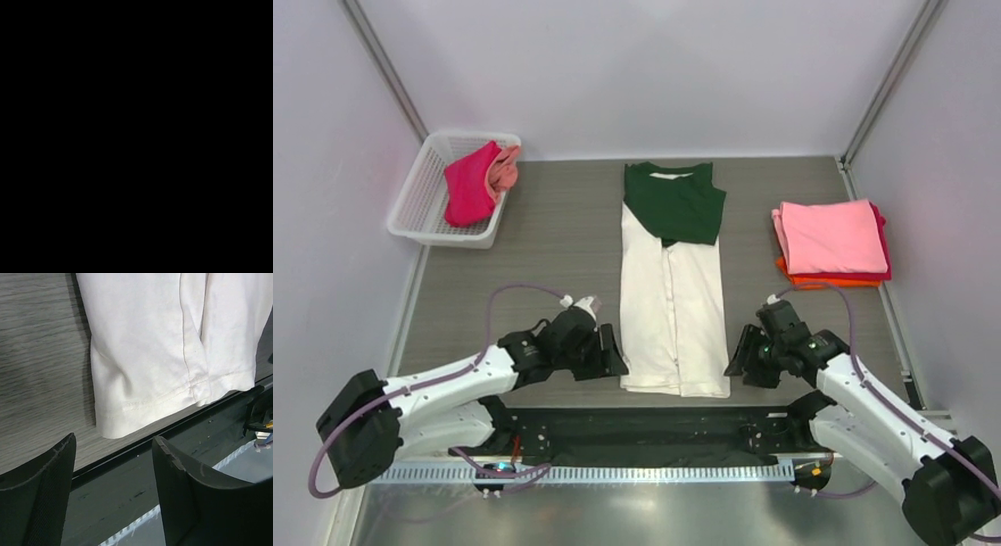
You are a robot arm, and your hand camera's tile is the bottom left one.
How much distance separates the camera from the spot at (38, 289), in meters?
Depth: 0.125 m.
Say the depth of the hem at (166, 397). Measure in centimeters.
The hem at (166, 397) sits about 19.8 cm away.
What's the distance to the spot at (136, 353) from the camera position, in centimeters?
Its depth is about 16.6 cm.
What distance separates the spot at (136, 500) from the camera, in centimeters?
The camera is 27.7 cm from the spot at (136, 500).
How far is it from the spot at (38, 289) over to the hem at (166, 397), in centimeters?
Roughly 12.5 cm.
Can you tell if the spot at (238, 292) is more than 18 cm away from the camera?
Yes
